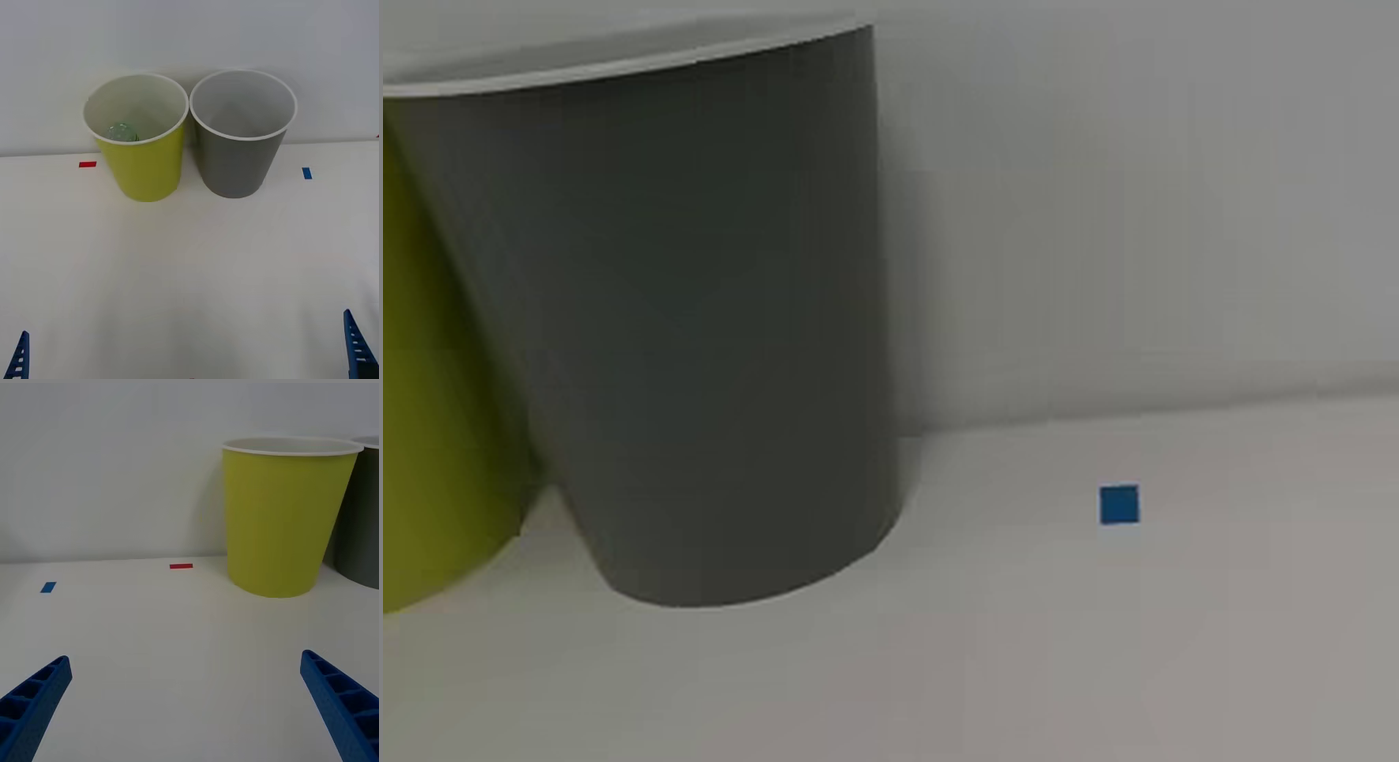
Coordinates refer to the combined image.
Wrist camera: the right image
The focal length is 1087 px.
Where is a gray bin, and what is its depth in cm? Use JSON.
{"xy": [672, 314], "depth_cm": 41.4}
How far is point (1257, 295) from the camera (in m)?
0.590
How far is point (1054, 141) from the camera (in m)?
0.551
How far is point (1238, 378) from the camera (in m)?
0.617
